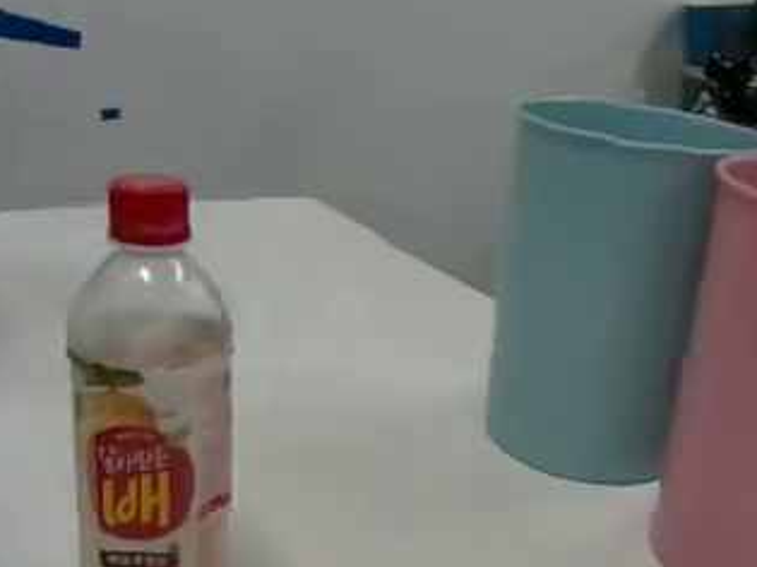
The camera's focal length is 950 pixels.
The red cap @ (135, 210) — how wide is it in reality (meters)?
0.030 meters
